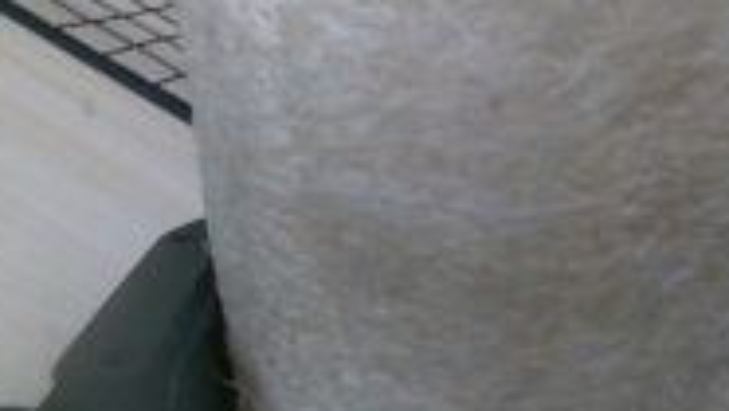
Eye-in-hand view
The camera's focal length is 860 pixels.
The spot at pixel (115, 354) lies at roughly 76 millimeters from the camera.
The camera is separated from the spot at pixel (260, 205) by 64 millimeters.
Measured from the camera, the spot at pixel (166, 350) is 76 millimeters away.
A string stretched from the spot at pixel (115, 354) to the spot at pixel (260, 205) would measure 22 millimeters.
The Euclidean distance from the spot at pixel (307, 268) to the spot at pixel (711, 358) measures 32 millimeters.
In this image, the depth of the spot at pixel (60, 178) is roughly 293 millimeters.
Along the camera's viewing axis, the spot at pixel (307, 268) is 64 millimeters out.
